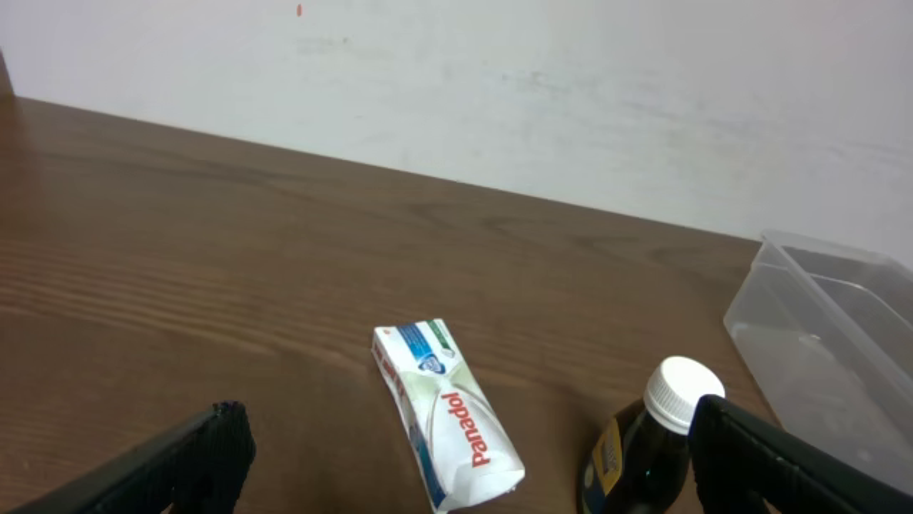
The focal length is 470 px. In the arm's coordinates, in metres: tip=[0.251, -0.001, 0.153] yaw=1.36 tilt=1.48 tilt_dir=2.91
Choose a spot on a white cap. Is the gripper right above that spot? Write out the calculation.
White cap: pixel (682, 391)
Where the gripper would land: below the picture
Gap right in the picture ≈ 0.113 m
Gap up in the picture ≈ 0.078 m
Picture right, in the arm's axes = (cos(yaw), sin(yaw)) = (cos(1.36), sin(1.36)) = (0.209, 0.978)
Picture up, in the arm's axes = (-sin(yaw), cos(yaw)) = (-0.978, 0.209)
Move = gap right × picture right + gap up × picture up = 0.113 × (0.209, 0.978) + 0.078 × (-0.978, 0.209) = (-0.053, 0.127) m
Goal = tip + move = (0.251, -0.001) + (-0.053, 0.127) = (0.198, 0.126) m
Length of the move = √((-0.053)² + 0.127²) = 0.138 m
Lined up (within 0.02 m)? 0.138 ≥ 0.02, so no
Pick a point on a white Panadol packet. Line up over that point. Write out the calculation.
White Panadol packet: pixel (447, 416)
Where the gripper would land: below the picture
Gap right in the picture ≈ 0.022 m
Gap up in the picture ≈ 0.113 m
Picture right, in the arm's axes = (cos(yaw), sin(yaw)) = (cos(1.36), sin(1.36)) = (0.209, 0.978)
Picture up, in the arm's axes = (-sin(yaw), cos(yaw)) = (-0.978, 0.209)
Move = gap right × picture right + gap up × picture up = 0.022 × (0.209, 0.978) + 0.113 × (-0.978, 0.209) = (-0.106, 0.045) m
Goal = tip + move = (0.251, -0.001) + (-0.106, 0.045) = (0.145, 0.044) m
Length of the move = √((-0.106)² + 0.045²) = 0.115 m
Lined up to begin with (within 0.02 m)? 0.115 ≥ 0.02, so no
